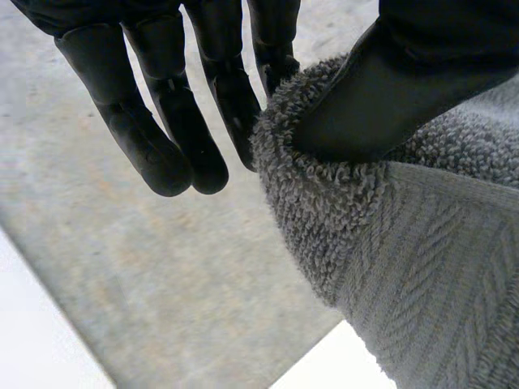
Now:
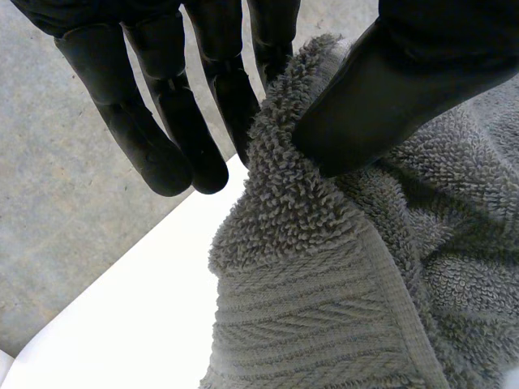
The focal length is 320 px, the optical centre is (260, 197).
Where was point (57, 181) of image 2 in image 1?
[227, 308]
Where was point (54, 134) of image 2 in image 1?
[229, 268]
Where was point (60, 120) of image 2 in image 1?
[234, 256]
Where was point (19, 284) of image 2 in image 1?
out of view
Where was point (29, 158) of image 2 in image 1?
[210, 288]
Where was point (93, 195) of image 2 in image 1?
[254, 322]
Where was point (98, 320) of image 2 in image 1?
out of view
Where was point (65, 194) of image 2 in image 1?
[232, 319]
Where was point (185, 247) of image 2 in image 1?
out of view
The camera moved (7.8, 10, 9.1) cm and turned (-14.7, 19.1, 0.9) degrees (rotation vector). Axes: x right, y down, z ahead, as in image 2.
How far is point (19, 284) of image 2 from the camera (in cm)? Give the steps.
Match in image 1: out of view, so can't triangulate
Depth by eye ≈ 59.0 cm
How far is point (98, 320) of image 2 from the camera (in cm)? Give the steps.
Match in image 1: out of view, so can't triangulate
Depth by eye ≈ 46.3 cm
